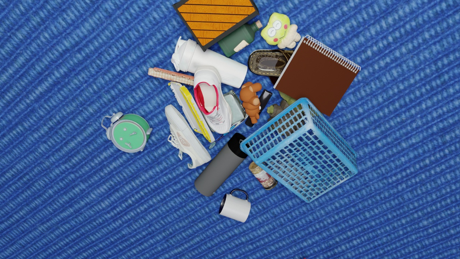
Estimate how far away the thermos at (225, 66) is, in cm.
98.4
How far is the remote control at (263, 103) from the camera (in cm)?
107.9
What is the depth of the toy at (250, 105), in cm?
103.8
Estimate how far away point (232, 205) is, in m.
1.18
